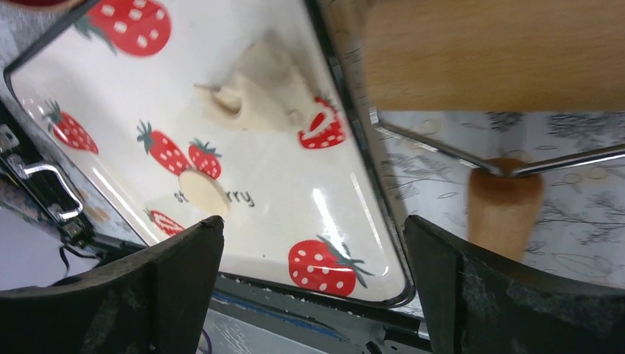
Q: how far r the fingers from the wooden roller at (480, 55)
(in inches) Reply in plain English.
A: Right now, the wooden roller at (480, 55) is 3.7 in from the gripper tips.
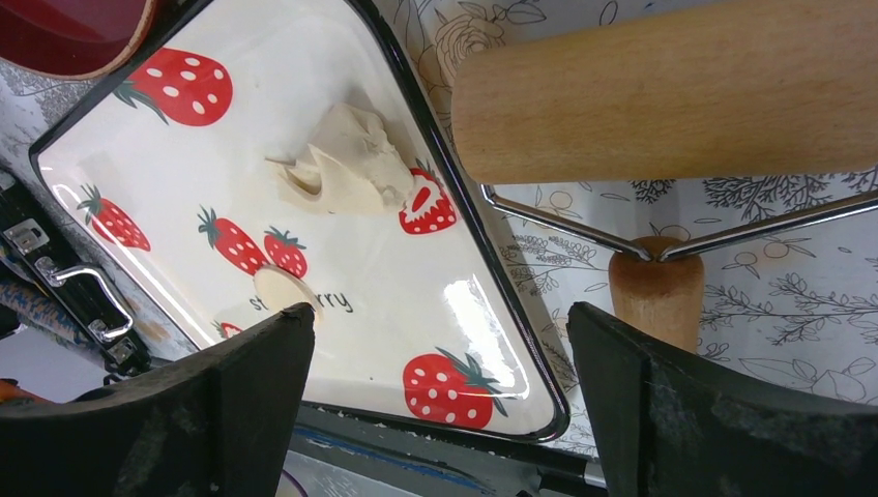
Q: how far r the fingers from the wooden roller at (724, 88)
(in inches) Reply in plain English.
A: Right now, the wooden roller at (724, 88) is 3.8 in from the gripper tips.
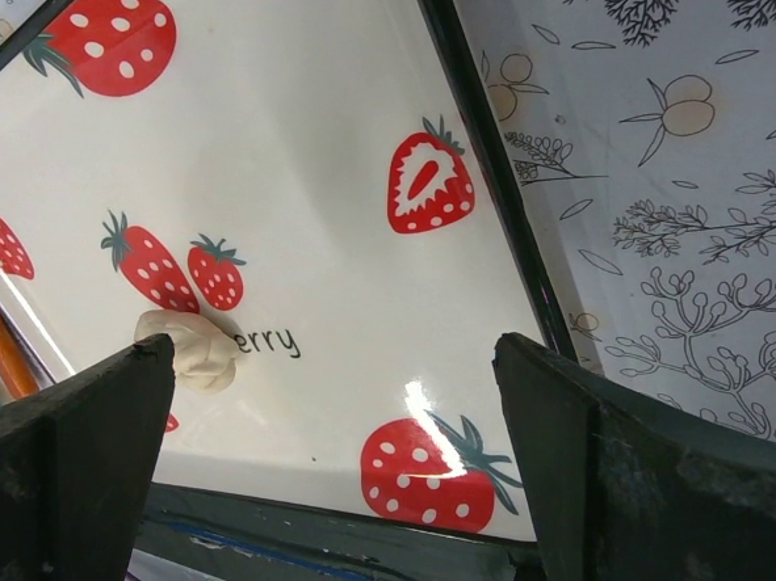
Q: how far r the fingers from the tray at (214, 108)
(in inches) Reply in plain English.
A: Right now, the tray at (214, 108) is 4.3 in from the gripper tips.
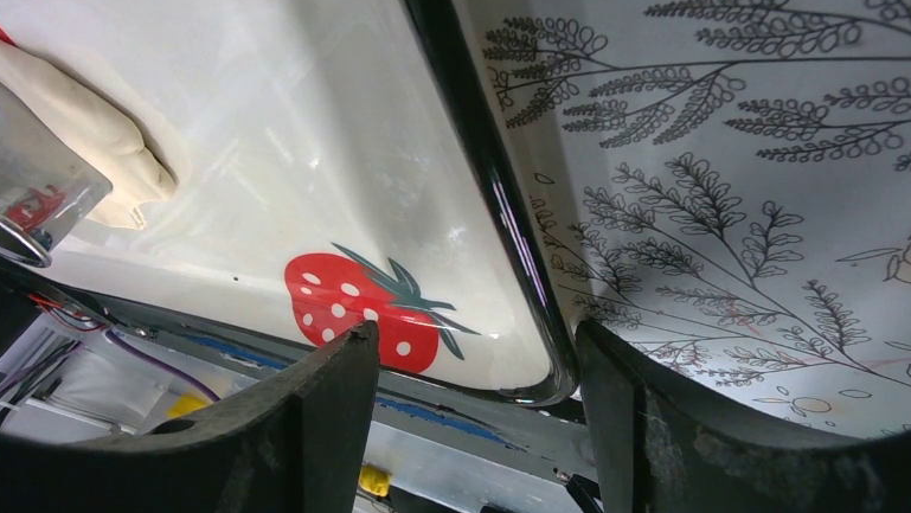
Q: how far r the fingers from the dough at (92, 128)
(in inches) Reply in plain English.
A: Right now, the dough at (92, 128) is 4.6 in from the gripper tips.
